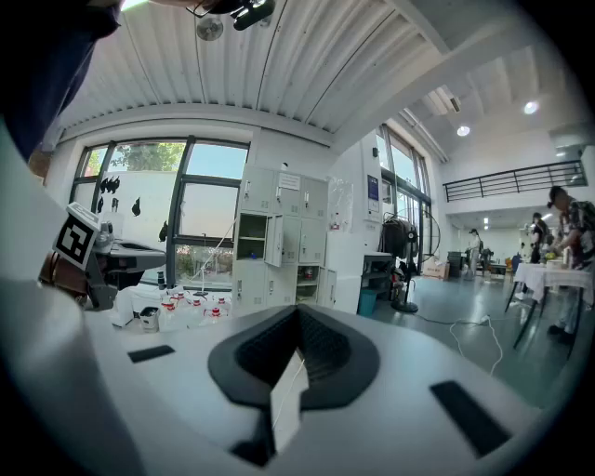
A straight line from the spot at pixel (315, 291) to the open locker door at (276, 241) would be 0.78 metres long.
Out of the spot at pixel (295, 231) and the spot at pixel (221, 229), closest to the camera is the spot at pixel (295, 231).
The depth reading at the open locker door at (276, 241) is 1.12 metres.
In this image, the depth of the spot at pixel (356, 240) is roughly 1.51 metres.
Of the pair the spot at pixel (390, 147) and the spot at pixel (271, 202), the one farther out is the spot at pixel (390, 147).
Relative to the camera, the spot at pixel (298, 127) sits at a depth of 1.72 metres.
